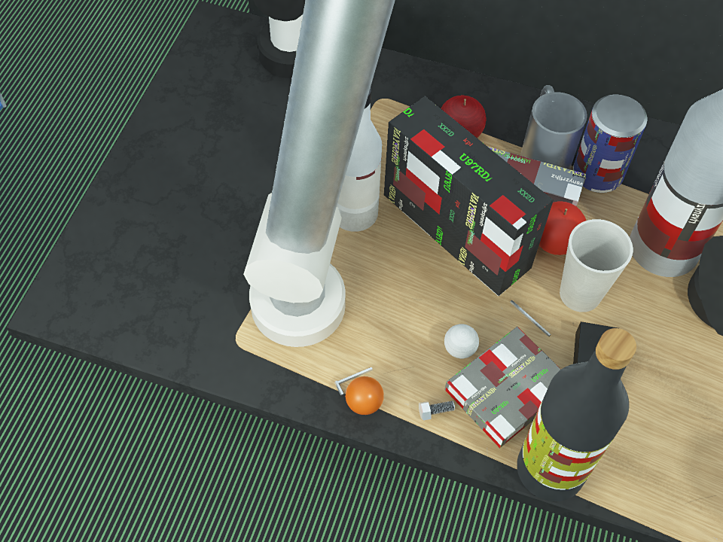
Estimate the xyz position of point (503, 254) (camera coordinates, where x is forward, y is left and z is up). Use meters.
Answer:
(1.109, -0.161, 0.019)

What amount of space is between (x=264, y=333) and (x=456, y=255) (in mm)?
254

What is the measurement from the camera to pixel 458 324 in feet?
3.686

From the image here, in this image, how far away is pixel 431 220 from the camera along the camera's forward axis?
119.3 centimetres

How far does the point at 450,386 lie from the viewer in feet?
3.591

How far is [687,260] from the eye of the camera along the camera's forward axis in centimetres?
116.7

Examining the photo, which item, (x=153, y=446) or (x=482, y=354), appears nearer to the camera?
(x=482, y=354)

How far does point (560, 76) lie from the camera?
5.166ft

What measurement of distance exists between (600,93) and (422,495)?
75.5cm

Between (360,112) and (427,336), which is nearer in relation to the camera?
(360,112)

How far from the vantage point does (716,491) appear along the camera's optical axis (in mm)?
1061

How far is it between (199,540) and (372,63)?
1.150 m

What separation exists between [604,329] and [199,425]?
90.9cm

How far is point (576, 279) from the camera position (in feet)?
3.640

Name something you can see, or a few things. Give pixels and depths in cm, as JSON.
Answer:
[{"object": "bottle", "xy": [577, 420], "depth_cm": 88.5}, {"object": "bolt", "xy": [434, 409], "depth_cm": 109.1}]

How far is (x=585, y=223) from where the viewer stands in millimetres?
1106

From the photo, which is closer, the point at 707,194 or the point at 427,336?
the point at 707,194

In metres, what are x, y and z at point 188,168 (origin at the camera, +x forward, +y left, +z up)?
(1.271, 0.225, 0.133)
